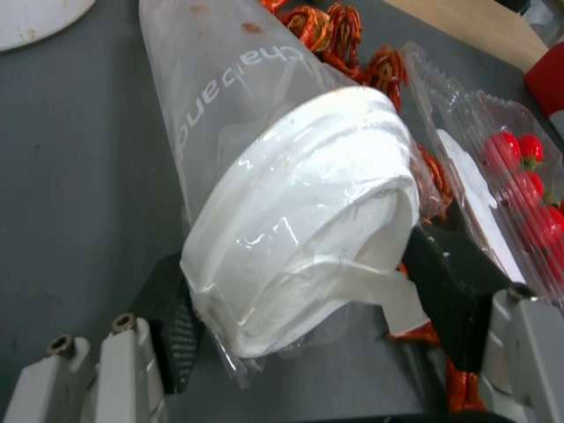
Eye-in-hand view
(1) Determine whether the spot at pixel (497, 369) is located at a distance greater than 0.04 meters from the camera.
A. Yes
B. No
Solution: A
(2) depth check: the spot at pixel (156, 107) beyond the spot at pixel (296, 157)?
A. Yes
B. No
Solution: A
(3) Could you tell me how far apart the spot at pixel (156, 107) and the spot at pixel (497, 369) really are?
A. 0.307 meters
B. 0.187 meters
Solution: B
